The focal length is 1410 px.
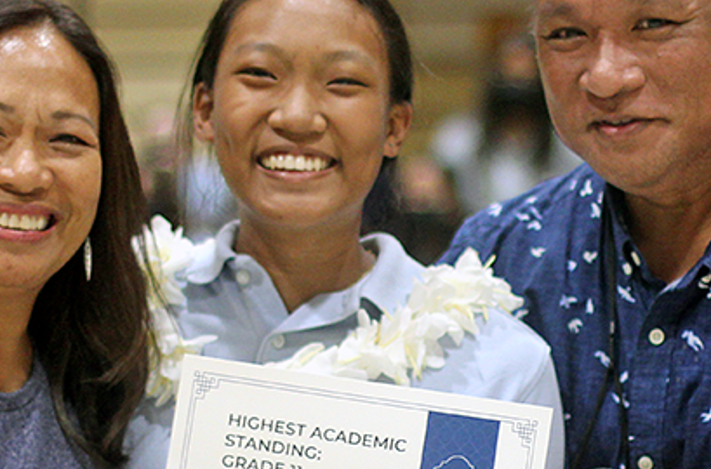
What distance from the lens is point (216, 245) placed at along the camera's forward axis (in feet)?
6.13

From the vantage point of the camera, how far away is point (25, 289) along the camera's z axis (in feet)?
5.37

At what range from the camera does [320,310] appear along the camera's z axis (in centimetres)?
179

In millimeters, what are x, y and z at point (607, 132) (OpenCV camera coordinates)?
(310, -124, 1741)

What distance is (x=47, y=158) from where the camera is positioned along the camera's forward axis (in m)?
1.61

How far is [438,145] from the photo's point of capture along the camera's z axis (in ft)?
22.7

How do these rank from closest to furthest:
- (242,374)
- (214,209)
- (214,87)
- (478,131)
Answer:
(242,374) < (214,87) < (214,209) < (478,131)

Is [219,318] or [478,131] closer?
[219,318]

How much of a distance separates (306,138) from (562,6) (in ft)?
1.16

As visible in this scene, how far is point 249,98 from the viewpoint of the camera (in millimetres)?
1789

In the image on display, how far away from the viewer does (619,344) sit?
5.91 ft

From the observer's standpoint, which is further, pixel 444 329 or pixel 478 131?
pixel 478 131

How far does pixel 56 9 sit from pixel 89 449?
0.52 meters

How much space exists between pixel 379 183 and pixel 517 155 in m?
4.15

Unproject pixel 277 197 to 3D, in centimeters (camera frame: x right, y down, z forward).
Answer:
(-10, -5, 177)

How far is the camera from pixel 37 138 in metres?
1.61

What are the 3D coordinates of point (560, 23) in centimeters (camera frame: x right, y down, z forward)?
(25, -26, 176)

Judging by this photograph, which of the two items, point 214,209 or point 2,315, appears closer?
point 2,315

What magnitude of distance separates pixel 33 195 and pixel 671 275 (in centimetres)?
81

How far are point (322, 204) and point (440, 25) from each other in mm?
6763

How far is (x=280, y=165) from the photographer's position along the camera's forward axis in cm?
178

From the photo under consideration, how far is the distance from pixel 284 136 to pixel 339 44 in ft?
0.46

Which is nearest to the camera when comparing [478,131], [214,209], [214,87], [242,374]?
[242,374]
